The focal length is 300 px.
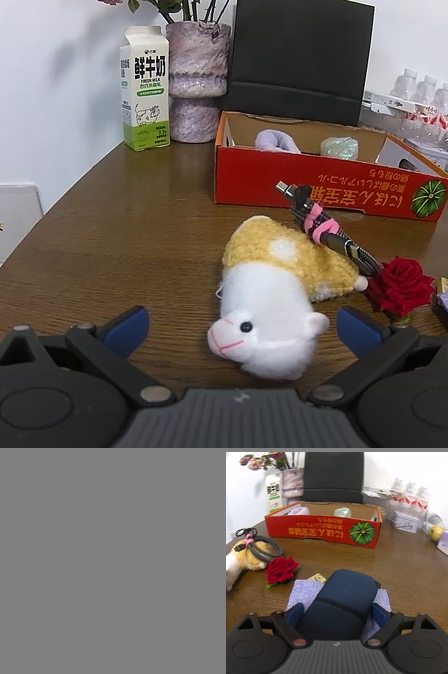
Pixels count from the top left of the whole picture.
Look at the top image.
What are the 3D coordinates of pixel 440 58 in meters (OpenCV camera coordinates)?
(0.524, -0.423, 0.495)

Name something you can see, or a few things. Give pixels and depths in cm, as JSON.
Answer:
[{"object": "white-and-yellow plush", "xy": [276, 289], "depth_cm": 16.5}]

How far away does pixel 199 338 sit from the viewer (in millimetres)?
190

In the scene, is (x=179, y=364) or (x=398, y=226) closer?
(x=179, y=364)

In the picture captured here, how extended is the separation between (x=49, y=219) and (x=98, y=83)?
0.45 metres

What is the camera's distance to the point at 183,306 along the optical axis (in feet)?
0.70

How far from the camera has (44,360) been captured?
66 mm

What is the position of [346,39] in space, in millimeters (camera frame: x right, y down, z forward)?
(216, -343, 428)

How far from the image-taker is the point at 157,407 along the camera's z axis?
55 mm

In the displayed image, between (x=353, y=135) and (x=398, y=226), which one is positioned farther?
(x=353, y=135)

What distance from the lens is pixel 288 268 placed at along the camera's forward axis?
0.18 m

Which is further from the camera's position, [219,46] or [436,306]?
[219,46]

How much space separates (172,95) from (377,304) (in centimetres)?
48.0

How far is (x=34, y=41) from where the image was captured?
0.53 m

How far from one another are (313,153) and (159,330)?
17.78 inches

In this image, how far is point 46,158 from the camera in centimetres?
70.7

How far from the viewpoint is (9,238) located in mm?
848

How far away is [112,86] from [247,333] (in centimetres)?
66.1
